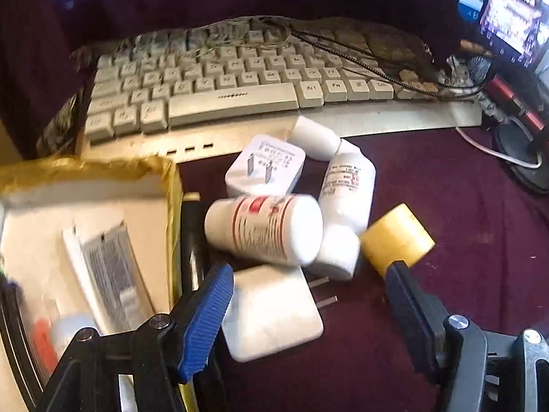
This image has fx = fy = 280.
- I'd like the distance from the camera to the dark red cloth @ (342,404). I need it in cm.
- about 12.5 centimeters
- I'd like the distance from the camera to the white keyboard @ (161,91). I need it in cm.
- about 19.2 centimeters
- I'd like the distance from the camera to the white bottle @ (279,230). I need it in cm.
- about 12.4 centimeters
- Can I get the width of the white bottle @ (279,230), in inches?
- about 1.3 inches
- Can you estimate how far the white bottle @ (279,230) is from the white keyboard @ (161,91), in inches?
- about 6.3 inches
